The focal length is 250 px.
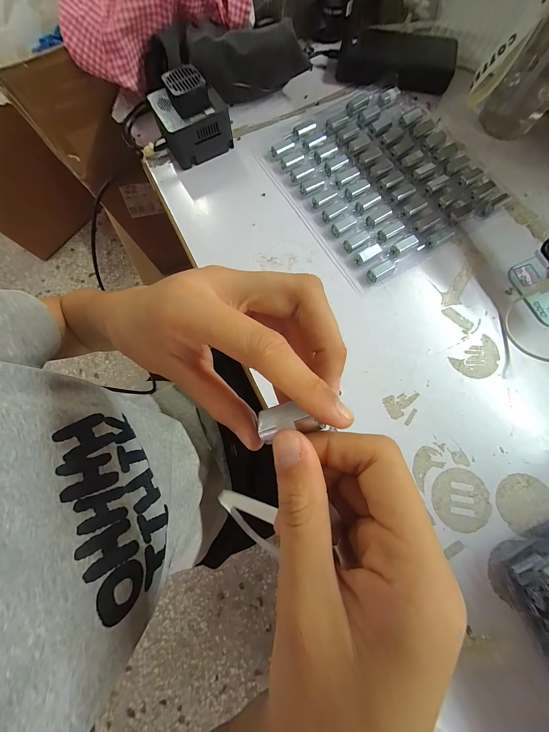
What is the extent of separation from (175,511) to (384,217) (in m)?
0.425

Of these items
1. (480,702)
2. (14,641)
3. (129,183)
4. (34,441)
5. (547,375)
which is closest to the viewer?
(14,641)

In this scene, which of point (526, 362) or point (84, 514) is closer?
point (84, 514)

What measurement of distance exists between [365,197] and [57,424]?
390mm

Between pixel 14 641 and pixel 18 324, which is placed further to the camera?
pixel 18 324

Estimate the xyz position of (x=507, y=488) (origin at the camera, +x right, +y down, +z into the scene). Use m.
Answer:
(0.223, 0.117, 0.239)

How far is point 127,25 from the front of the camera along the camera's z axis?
0.289 meters

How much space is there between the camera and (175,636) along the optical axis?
0.829 meters

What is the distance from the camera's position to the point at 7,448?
0.164 meters

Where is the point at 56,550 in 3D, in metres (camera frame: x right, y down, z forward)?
(-0.147, 0.124, 0.168)

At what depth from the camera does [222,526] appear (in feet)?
1.265

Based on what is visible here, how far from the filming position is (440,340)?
0.896ft

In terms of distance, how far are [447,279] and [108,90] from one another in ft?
1.628

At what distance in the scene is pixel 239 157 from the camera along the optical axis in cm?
33.8

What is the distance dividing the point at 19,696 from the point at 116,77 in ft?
1.863

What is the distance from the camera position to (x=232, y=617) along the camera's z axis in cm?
83.8

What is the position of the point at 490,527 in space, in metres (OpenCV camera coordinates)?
(0.200, 0.149, 0.232)

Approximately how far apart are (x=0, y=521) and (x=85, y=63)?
494 millimetres

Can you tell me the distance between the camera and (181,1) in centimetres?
29.1

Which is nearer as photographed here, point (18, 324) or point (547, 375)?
point (18, 324)

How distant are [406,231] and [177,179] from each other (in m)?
0.299

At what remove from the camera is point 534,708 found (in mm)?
201

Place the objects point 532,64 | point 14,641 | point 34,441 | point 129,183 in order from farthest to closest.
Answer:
point 129,183 → point 532,64 → point 34,441 → point 14,641
